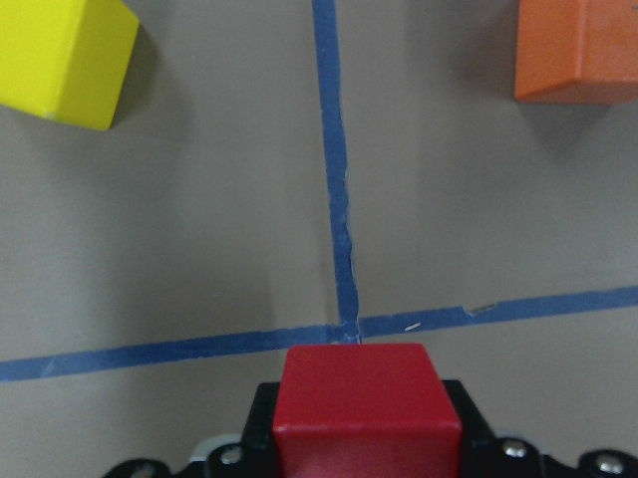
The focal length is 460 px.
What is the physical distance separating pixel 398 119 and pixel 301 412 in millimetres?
134

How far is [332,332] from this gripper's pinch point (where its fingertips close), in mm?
58

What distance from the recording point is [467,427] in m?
0.124

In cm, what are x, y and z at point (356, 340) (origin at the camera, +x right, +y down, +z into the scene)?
(1.6, 4.7, 21.8)

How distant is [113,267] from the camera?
0.207m

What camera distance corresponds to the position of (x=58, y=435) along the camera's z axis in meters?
0.216

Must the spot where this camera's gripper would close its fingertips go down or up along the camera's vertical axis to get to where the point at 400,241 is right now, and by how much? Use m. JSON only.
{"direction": "up", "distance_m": 0.057}

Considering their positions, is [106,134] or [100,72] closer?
[100,72]

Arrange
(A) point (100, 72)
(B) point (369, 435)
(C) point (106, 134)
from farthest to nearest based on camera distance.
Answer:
(C) point (106, 134) > (A) point (100, 72) > (B) point (369, 435)

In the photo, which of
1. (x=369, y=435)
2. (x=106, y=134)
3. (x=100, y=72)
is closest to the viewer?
(x=369, y=435)

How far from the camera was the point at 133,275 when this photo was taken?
0.208 meters

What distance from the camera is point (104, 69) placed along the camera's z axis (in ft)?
0.569

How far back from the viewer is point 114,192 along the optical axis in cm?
20.3

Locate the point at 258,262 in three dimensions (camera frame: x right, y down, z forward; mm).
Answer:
(-29, 10, 210)

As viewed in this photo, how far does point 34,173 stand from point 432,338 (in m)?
0.193

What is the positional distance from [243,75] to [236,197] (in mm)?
53

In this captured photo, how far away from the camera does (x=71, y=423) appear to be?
215mm

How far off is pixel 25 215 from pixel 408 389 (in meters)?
0.177

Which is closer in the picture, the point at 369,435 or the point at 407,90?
the point at 369,435

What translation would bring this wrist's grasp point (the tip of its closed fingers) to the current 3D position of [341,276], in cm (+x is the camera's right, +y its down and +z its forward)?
(-0.3, -4.1, 5.3)

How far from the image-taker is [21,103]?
0.490ft

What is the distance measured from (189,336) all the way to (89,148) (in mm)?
94

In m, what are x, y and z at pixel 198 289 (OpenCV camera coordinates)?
(-0.056, 0.022, 0.210)

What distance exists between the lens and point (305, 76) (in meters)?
0.201

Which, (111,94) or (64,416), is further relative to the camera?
(64,416)

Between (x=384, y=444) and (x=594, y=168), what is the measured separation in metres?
0.167

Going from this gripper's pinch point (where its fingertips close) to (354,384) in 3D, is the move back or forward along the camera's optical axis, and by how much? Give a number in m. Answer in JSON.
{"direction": "back", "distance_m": 0.020}
